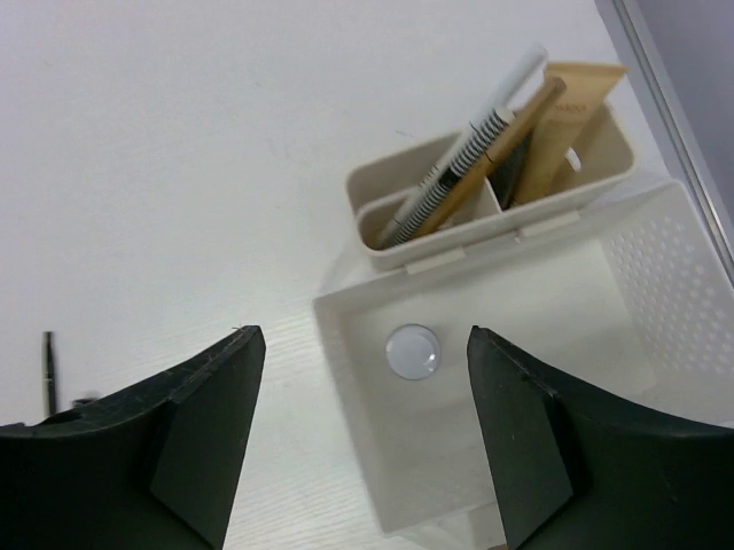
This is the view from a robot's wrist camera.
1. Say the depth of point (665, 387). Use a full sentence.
Relative to the camera, point (665, 387) sits at a depth of 0.294 meters.
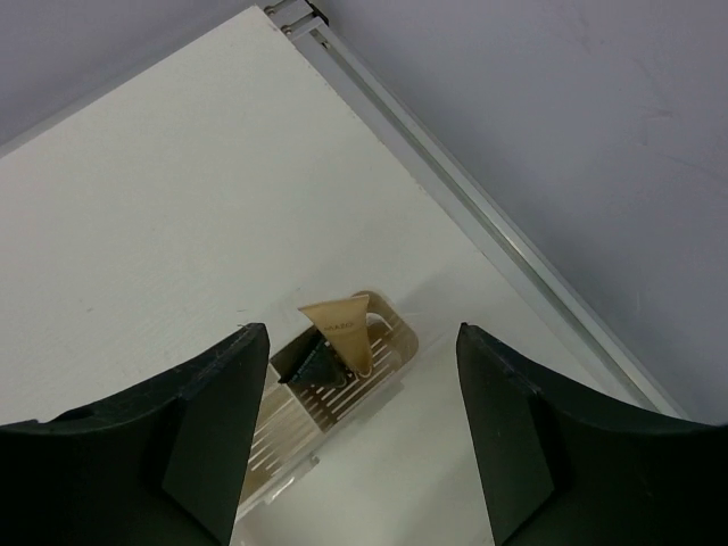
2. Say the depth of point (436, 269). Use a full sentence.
Relative to the camera, point (436, 269) sits at a depth of 0.358 meters.
